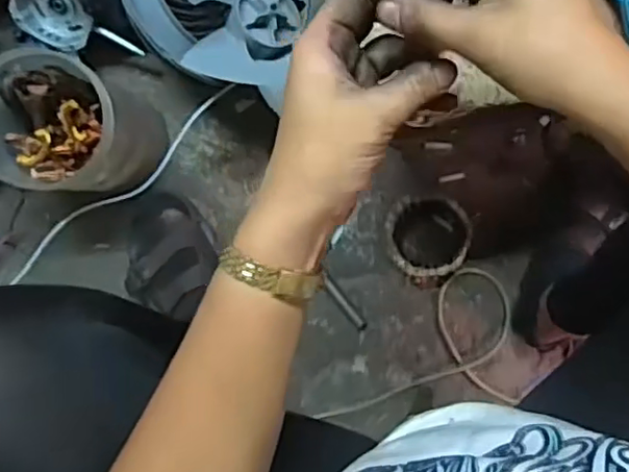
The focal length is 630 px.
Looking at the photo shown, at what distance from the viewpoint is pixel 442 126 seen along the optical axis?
0.769m

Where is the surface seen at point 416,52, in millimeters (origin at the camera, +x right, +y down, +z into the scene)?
(54, -95, 322)

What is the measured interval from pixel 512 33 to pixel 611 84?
49mm

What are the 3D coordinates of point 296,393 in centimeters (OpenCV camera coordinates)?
(-1.8, 19.9, 81.1)

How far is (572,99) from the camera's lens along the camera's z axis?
10.55 inches

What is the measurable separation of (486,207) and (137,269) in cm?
43.4

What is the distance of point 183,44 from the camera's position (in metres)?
0.670

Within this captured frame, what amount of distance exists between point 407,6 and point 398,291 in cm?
53.3

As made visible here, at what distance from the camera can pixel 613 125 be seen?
0.872 feet

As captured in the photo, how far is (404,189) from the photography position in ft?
2.549

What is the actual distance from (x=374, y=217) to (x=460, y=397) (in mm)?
255

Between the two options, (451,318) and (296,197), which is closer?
(296,197)

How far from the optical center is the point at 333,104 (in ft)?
0.995

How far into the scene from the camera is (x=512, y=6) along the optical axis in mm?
268

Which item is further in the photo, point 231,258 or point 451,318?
point 451,318

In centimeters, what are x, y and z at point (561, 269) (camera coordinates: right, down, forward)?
(27.1, 3.7, 65.1)

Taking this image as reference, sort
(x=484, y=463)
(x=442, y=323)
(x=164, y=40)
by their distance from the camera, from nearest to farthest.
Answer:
(x=484, y=463), (x=164, y=40), (x=442, y=323)

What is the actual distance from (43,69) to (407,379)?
0.532 m

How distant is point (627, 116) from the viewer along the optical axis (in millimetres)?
260

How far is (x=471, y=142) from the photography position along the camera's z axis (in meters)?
0.763

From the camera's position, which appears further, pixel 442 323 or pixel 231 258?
pixel 442 323

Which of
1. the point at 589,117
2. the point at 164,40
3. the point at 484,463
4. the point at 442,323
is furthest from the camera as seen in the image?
the point at 442,323

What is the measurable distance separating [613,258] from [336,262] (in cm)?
36.1
